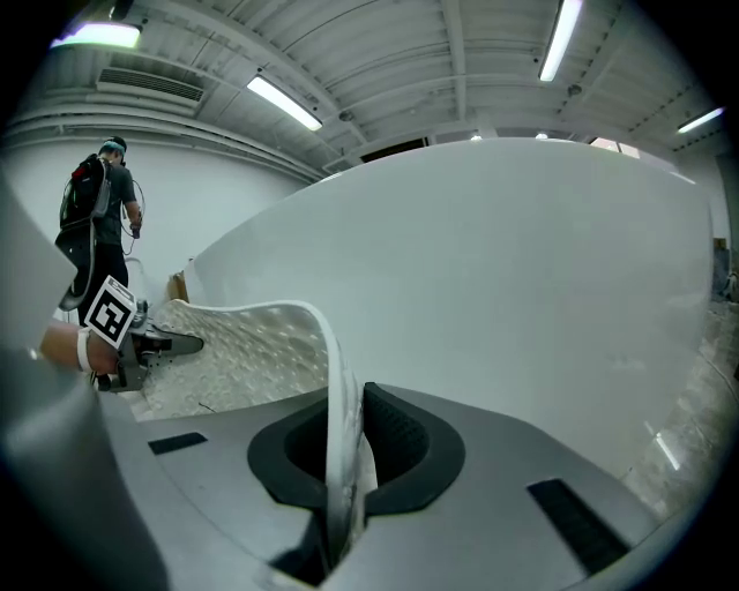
Please compute the straight-line distance between the spot at (358, 143) and the spot at (217, 212). (in m) Number only.

2.61

How far does the camera sit from the spot at (267, 174) (m)? Number only.

2.42

I need to know if the spot at (217, 212) is closer than 1 m to the camera.

No.

Of the two, the spot at (273, 174) and the spot at (255, 162), which is closest to the camera?

spot at (255, 162)

So how far is the spot at (255, 182) from the spot at (273, 174) (m)? Number only.

0.44

Depth estimate for the spot at (330, 166), please. (in m) Number only.

2.91

